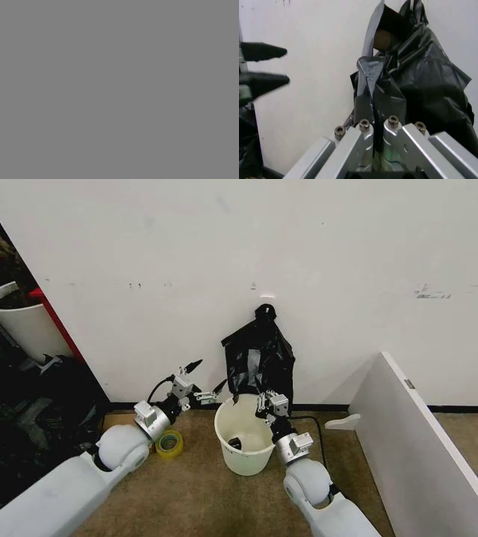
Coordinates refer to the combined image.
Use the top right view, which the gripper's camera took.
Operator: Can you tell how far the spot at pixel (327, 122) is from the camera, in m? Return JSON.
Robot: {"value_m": 0.48}
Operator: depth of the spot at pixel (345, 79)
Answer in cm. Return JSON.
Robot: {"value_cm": 42}
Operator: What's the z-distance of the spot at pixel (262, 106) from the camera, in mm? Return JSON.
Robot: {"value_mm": 621}
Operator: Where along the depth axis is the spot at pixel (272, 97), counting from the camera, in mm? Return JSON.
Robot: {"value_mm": 580}
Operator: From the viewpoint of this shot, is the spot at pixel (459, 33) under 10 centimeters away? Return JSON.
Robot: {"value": false}
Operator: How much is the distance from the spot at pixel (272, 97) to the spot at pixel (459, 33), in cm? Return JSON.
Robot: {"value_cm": 73}
